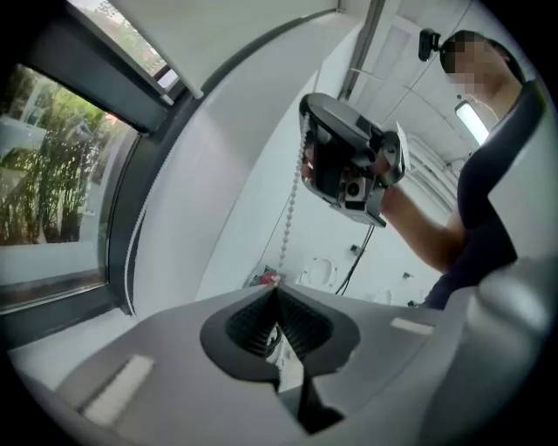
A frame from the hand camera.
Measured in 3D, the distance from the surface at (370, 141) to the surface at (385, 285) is 2.34 metres.
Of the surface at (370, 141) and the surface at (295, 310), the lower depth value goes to the surface at (295, 310).
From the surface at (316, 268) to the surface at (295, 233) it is 0.51 metres.
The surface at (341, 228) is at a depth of 1.66 metres.
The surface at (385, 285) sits 1.52 metres from the camera.
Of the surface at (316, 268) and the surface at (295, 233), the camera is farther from the surface at (295, 233).
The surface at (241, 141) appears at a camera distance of 0.22 metres.
